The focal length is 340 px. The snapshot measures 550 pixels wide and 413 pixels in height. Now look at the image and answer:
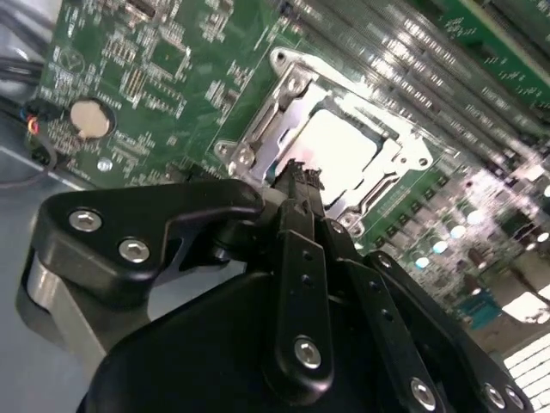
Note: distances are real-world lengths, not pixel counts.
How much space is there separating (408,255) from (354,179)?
0.070 m

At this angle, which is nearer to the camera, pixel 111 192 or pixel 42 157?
pixel 111 192

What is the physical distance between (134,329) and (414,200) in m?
0.172

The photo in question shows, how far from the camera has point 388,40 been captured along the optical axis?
0.154 meters

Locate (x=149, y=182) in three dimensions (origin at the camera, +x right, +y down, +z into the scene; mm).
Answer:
(-72, -13, 199)

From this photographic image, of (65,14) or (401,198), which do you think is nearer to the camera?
(65,14)

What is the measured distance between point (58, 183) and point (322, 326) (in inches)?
7.11

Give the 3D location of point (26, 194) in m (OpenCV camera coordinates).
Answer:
(-0.127, -0.006, 0.173)

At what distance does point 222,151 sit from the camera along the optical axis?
18.8 centimetres

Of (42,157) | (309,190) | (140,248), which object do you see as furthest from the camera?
(42,157)

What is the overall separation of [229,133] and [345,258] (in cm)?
10.3

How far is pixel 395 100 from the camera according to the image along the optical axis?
0.168 m

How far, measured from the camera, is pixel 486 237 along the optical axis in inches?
8.21

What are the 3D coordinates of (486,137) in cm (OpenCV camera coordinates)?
(11.1, -3.5, 17.5)

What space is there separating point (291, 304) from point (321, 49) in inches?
5.04

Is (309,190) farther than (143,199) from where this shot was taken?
Yes

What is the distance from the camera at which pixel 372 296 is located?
0.290ft

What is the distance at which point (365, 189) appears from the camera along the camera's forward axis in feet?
0.620

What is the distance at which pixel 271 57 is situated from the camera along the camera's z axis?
16.0 centimetres

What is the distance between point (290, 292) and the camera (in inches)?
2.99

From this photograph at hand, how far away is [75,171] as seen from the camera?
0.647ft

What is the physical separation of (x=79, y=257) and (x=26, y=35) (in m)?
0.174

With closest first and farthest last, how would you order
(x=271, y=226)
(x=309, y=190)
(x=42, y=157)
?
(x=271, y=226) < (x=309, y=190) < (x=42, y=157)
